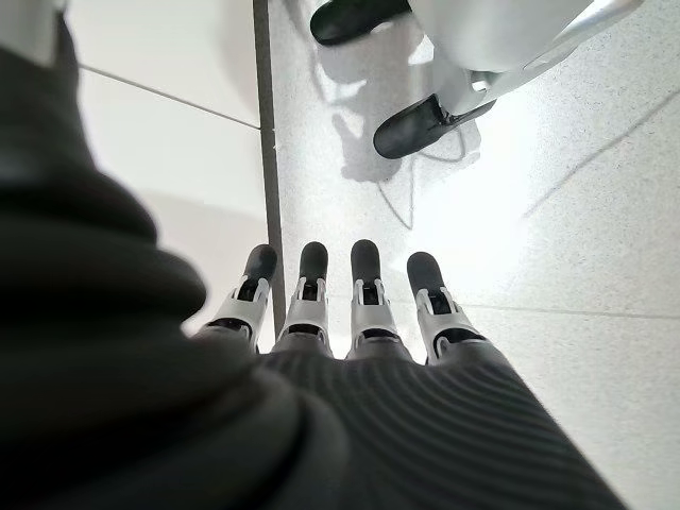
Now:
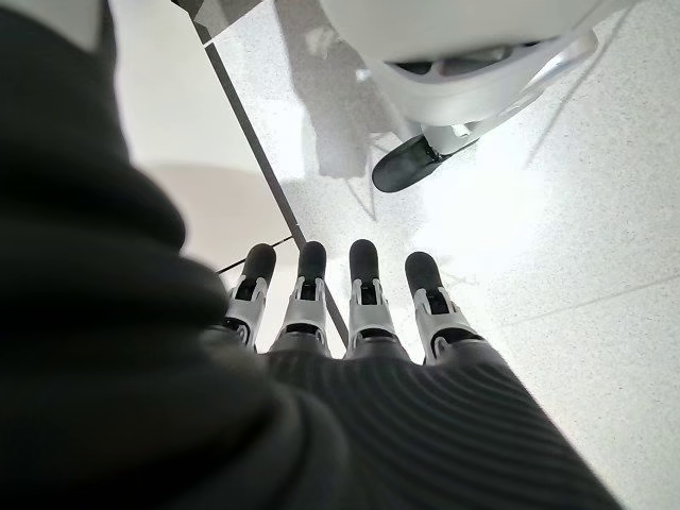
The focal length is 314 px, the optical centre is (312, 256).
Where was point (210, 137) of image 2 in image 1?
out of view
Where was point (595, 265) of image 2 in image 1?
[533, 274]
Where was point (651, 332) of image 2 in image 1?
[556, 357]
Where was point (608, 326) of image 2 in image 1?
[519, 337]
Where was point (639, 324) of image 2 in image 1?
[547, 346]
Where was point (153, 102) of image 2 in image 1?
out of view
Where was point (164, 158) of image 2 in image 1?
out of view
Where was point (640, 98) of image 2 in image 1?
[645, 126]
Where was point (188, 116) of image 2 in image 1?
out of view
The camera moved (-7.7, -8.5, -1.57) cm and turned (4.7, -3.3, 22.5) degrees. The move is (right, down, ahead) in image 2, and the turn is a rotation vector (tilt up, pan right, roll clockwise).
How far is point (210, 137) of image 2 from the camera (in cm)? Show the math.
Match in image 1: out of view, so can't triangulate
Depth by eye: about 42.8 cm
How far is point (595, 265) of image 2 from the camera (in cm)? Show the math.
Match in image 1: (533, 274)
Lens distortion: small
With the camera's turn undone = (533, 274) rotated by (-4.7, 3.3, -22.5) degrees = (555, 207)
Parallax in y = 207 - 265 = -58 px
Pixels from centre = 207 - 256 = -49 px
Depth = (focal length * move down - pixels from centre * move ahead) / parallax = (314 * (-8.5) - (-49) * (-1.57)) / (-58) = (-2669 - 76.93) / (-58) = -2745.93 / (-58) = 47.3 cm
